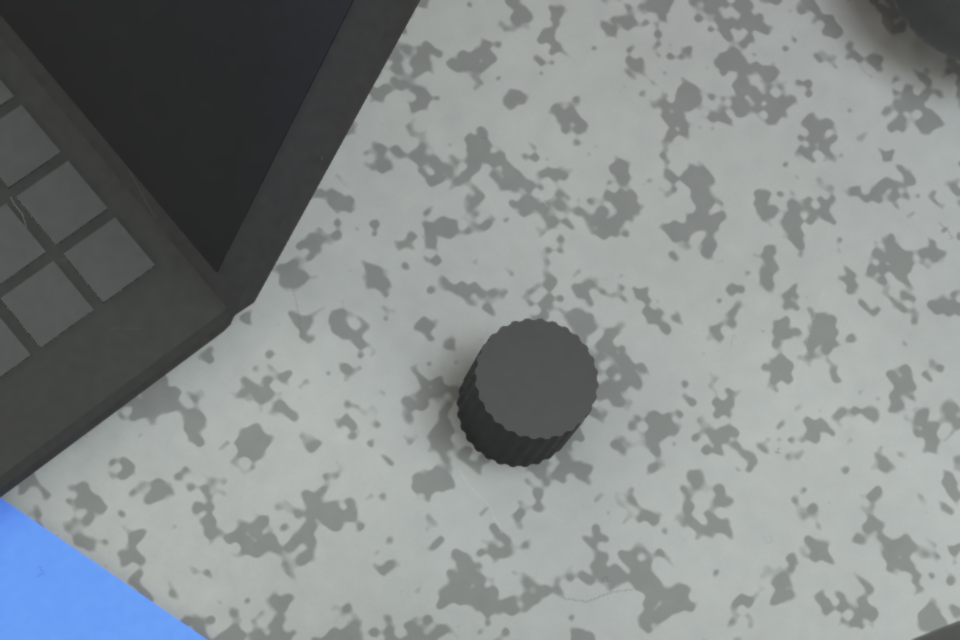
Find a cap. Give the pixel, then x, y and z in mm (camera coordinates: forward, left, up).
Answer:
[527,392], at (520, -12, -18)

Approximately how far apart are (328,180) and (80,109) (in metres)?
0.069

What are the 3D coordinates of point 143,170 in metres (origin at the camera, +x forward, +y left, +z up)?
(0.522, 0.083, 0.037)

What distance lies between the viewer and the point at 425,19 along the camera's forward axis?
57.8 cm

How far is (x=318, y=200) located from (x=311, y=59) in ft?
0.383

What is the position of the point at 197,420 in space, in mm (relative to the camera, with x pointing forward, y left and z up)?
(533, 71, -25)

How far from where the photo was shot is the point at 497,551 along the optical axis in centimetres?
53.6

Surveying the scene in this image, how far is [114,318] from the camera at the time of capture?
523 millimetres

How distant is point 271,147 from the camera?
0.473 m

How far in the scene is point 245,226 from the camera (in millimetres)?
501

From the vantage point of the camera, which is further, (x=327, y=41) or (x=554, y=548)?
(x=554, y=548)

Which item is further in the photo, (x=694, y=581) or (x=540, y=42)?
(x=540, y=42)

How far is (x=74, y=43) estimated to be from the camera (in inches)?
20.21

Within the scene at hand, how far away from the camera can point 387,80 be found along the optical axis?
1.872 ft

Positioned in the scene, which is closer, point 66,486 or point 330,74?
point 330,74

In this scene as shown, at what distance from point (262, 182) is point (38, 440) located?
87 millimetres

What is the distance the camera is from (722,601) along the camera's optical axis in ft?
1.776

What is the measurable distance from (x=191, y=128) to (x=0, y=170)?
6.4 centimetres
